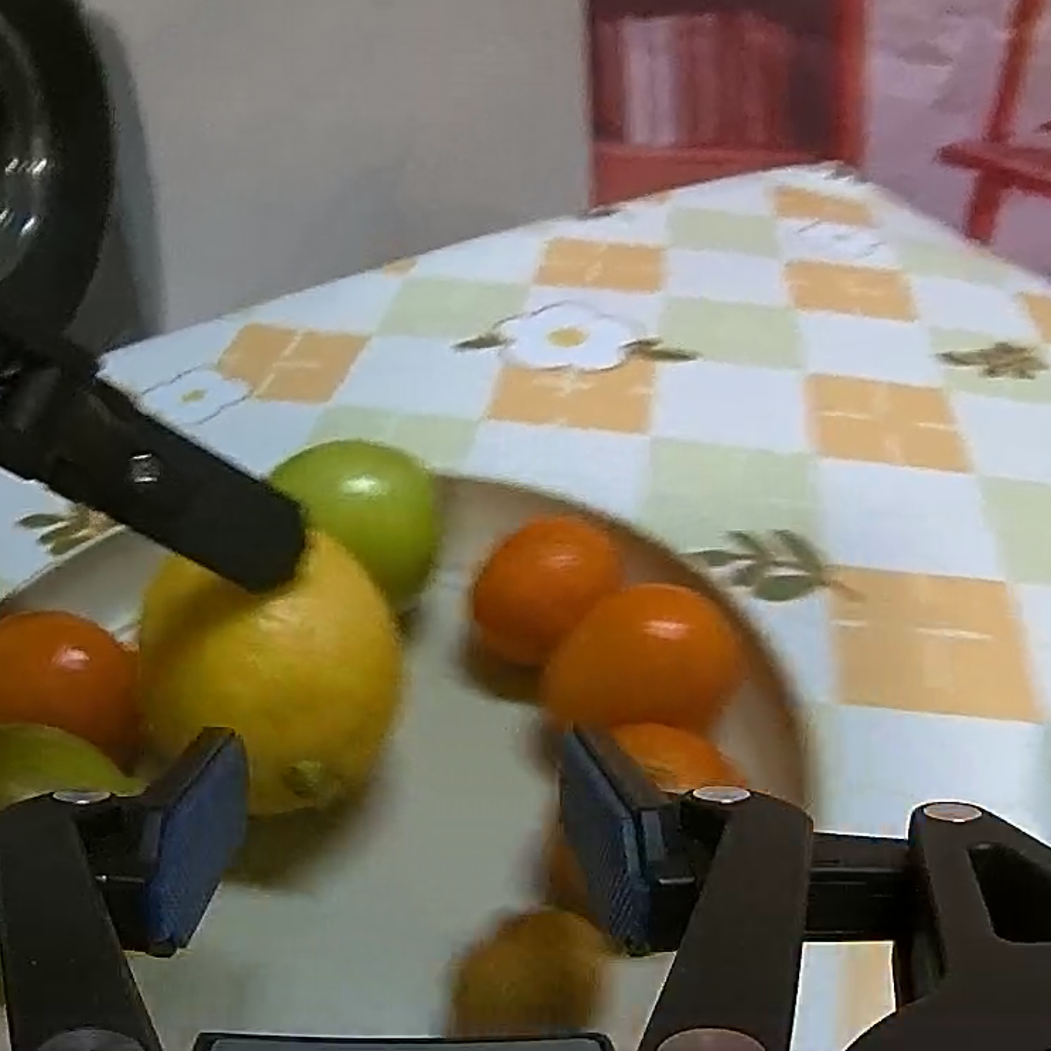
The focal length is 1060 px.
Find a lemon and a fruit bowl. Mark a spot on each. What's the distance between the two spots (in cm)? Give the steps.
Lemon: at (297, 669), depth ≈ 19.0 cm
Fruit bowl: at (345, 918), depth ≈ 20.0 cm
Difference across the image ≈ 5.3 cm
Depth difference = 20.0 - 19.0 = 1.0 cm
Straight-line distance = √(difference across the image² + depth difference²) = √(5.3² + 1.0²) = 5.4 cm
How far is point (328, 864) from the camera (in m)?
0.211
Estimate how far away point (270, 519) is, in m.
0.187
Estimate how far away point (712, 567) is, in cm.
28.5
